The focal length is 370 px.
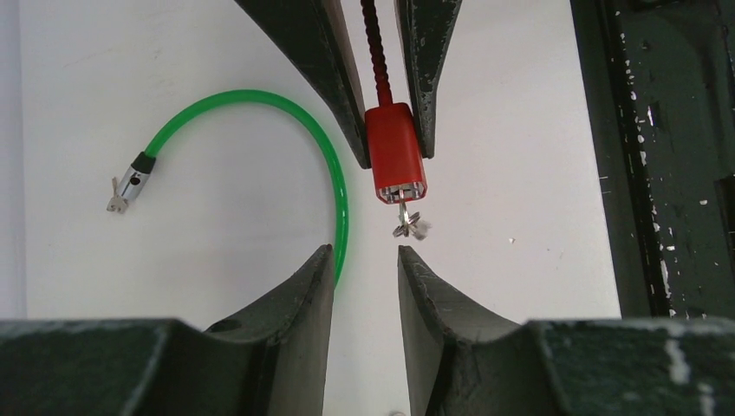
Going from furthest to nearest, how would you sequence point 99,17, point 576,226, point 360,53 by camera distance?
point 99,17, point 360,53, point 576,226

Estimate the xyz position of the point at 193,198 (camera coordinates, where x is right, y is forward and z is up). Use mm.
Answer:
(-198, 419, 13)

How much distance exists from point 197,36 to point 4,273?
0.415 m

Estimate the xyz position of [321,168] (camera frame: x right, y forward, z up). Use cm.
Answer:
(-4.8, 36.8, 4.0)

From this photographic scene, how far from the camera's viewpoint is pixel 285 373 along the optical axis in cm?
6.2

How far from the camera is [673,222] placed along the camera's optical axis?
0.268m

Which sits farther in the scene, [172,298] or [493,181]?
[172,298]

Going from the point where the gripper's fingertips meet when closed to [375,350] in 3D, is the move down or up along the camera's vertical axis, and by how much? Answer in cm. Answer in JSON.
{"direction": "down", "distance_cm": 11.2}

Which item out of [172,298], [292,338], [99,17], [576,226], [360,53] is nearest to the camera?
[292,338]

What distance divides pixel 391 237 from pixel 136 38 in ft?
1.354

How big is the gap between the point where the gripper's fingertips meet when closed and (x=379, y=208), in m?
0.198

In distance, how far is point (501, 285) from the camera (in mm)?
308

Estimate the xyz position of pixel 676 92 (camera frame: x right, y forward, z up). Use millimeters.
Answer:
(225, 271, 86)

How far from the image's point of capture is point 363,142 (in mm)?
140

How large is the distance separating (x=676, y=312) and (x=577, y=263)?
70 mm

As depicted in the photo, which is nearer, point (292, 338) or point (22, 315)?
point (292, 338)

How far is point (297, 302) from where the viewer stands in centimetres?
8.9

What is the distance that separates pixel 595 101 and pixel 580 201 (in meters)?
0.081

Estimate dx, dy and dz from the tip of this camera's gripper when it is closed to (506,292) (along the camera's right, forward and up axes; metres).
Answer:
(0.115, 0.157, -0.051)

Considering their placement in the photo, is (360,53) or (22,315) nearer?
(360,53)

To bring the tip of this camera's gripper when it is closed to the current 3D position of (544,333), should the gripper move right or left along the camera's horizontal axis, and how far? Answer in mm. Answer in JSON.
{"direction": "right", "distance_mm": 17}

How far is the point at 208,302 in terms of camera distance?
15.93 inches

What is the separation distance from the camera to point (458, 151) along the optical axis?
32.5cm

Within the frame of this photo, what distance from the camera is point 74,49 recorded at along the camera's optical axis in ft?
1.643

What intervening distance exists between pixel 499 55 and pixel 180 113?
342mm

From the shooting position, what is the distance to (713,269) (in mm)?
259

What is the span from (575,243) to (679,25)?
0.582 ft
